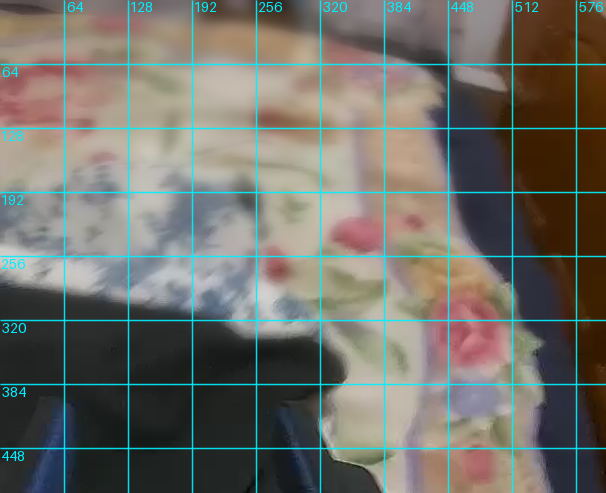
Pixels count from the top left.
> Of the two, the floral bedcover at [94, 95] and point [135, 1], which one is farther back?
point [135, 1]
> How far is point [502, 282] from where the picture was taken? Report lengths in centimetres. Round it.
78 centimeters
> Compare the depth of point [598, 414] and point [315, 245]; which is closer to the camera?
point [315, 245]
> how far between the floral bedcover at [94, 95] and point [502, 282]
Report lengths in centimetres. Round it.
75 centimeters
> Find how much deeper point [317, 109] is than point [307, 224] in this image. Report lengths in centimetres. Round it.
26 centimeters
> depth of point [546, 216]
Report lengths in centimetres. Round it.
164 centimeters
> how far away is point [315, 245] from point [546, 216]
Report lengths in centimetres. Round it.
115 centimeters
